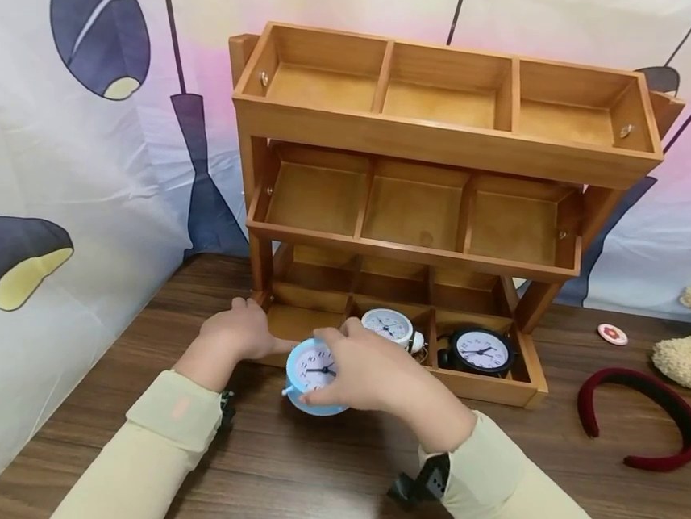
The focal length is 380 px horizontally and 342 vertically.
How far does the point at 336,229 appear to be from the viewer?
491 mm

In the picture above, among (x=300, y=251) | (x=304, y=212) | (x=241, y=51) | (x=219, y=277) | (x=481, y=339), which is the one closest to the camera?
(x=241, y=51)

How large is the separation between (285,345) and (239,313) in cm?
7.3

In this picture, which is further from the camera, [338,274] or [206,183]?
[338,274]

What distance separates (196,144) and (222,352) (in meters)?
0.328

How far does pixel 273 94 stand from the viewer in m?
0.422

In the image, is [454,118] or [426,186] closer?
[454,118]

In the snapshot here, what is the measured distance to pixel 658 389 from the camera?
506 mm

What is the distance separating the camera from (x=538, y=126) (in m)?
0.421

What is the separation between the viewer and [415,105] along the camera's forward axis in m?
0.423

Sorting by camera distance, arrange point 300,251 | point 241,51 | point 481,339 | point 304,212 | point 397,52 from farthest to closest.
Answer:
point 300,251 → point 481,339 → point 304,212 → point 397,52 → point 241,51

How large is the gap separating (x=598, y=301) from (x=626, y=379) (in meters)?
0.208

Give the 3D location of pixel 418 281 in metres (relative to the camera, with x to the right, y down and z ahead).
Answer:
(0.139, 0.047, 0.718)

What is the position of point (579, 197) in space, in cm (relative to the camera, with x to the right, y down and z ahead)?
(28.9, -8.4, 46.0)

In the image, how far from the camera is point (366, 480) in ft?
1.358

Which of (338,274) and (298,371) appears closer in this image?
(298,371)

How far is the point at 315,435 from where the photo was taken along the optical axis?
46.0cm

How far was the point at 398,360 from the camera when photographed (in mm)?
339

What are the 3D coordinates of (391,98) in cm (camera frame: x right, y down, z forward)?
(5.2, -20.1, 42.9)

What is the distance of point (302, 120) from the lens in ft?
1.199

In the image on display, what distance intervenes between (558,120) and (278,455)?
52.4cm

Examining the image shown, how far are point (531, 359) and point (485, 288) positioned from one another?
0.203 m

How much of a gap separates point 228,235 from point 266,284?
154mm
